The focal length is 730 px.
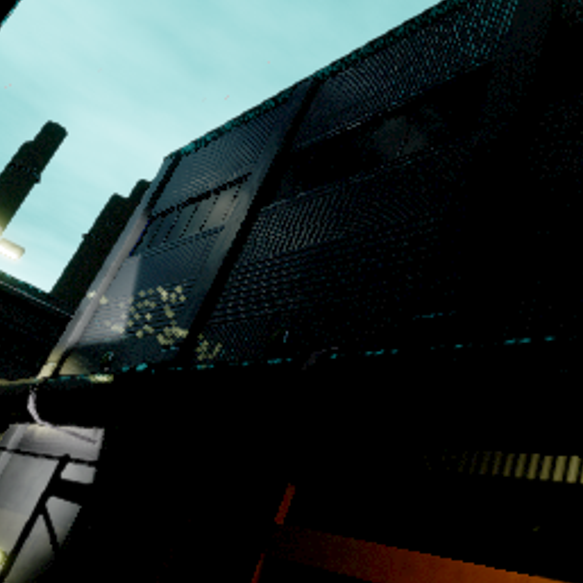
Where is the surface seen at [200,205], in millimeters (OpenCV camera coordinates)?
(-2292, -2464, 21111)

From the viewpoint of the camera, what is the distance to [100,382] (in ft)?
45.9

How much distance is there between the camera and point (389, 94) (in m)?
14.6

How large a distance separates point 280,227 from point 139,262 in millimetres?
7875

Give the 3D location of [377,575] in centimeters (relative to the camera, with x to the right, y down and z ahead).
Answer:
(68, 206, 548)

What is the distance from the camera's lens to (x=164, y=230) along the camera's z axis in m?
22.6

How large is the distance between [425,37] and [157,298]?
926 centimetres

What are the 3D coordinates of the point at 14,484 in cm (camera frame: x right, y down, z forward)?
(-639, 459, 2023)

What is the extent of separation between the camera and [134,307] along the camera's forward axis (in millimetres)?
20331

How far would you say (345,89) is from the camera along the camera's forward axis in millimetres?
16694

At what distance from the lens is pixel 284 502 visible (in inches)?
274

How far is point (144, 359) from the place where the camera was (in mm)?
17733

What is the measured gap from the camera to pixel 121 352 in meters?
19.2

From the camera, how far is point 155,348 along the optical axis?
17.5m
